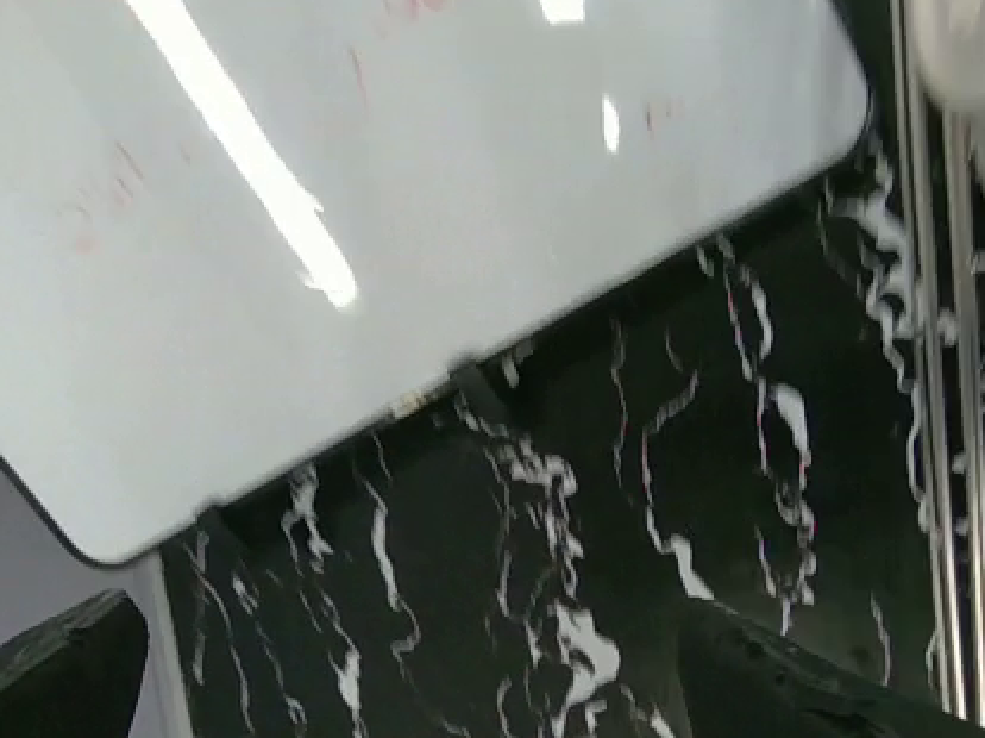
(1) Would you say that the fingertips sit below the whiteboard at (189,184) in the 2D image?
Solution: yes
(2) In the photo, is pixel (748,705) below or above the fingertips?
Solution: below
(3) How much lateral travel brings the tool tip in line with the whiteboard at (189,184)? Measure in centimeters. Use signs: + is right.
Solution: -9.7
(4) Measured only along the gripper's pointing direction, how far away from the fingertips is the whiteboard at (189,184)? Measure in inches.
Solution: 10.5
